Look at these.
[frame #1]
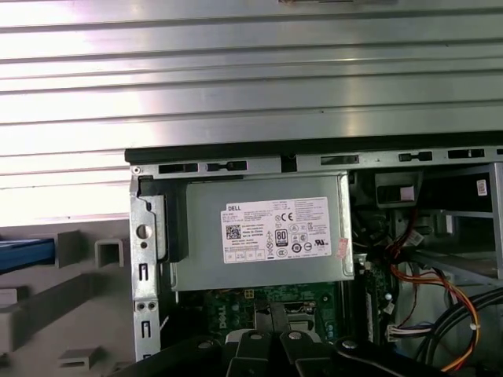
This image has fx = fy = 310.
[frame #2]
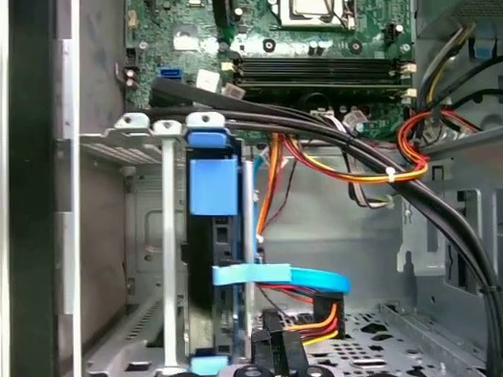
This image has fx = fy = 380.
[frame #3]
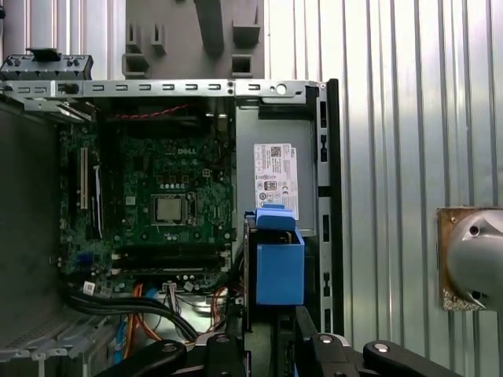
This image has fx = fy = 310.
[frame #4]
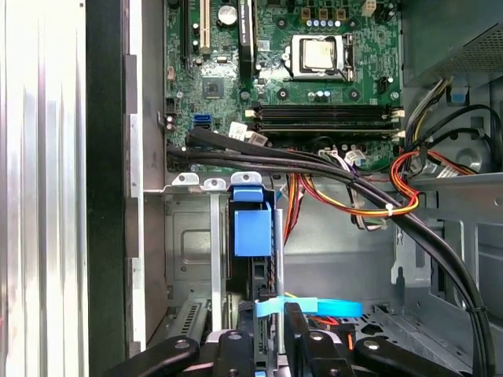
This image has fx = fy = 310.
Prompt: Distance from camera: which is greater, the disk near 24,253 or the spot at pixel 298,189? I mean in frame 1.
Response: The more distant is the disk near 24,253.

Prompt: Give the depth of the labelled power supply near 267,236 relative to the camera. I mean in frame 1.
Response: That's 22.2 cm.

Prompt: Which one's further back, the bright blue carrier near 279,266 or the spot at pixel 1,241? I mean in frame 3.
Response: My answer is the spot at pixel 1,241.

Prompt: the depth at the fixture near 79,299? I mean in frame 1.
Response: The camera is 34.1 cm from the fixture near 79,299.

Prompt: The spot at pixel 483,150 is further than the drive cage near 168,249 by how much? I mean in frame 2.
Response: That's about 5.7 cm.

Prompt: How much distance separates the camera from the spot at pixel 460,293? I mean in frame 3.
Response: Close to 46.1 cm.

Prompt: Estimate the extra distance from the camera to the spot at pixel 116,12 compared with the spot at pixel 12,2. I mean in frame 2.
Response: 13.7 cm, approximately.

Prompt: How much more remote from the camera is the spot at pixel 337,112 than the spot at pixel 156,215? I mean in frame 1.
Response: Roughly 18.1 cm.

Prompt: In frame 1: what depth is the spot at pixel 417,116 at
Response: It's about 39.1 cm away.

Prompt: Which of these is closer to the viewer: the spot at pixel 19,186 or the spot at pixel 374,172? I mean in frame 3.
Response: The nearer one is the spot at pixel 19,186.

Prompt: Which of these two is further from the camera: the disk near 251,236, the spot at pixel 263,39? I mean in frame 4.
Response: I'd go with the spot at pixel 263,39.

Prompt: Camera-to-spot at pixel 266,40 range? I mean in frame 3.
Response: I'd estimate 47.7 cm.

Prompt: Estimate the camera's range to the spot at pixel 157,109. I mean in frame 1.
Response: It's roughly 38.4 cm from the lens.

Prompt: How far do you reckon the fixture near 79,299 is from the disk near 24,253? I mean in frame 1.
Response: Looks like 8.3 cm.

